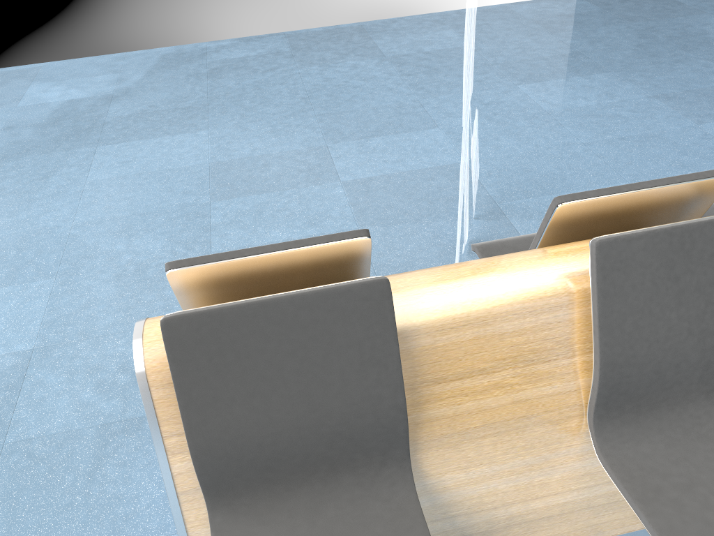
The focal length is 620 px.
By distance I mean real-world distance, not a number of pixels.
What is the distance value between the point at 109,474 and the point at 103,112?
3308 millimetres

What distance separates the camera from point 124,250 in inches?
122

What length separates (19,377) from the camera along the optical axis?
7.98 feet

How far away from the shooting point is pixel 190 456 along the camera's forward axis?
1.36m

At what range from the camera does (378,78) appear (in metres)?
4.77

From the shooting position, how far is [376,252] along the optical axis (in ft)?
9.64

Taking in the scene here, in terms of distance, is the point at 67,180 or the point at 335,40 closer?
the point at 67,180

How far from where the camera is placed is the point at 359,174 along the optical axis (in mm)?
3570

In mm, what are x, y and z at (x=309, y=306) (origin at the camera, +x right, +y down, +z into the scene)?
(-102, 82, 1316)

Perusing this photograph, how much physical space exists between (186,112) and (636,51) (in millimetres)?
3497

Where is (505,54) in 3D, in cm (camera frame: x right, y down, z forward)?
(120, -172, 500)

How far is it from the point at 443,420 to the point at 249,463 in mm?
478

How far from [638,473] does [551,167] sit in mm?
2301

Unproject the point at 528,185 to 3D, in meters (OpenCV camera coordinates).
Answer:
(0.93, -0.45, 3.34)

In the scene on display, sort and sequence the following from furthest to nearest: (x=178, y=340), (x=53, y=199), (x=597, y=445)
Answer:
(x=53, y=199), (x=597, y=445), (x=178, y=340)

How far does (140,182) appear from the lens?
3669 mm

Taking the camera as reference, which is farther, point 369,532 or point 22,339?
point 22,339

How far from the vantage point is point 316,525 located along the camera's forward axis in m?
1.44

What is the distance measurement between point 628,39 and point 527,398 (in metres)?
4.56

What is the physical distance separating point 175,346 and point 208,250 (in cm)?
182

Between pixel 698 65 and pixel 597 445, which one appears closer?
pixel 597 445

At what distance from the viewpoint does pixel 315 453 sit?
4.65ft

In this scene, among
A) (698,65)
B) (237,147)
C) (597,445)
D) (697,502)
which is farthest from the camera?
(698,65)
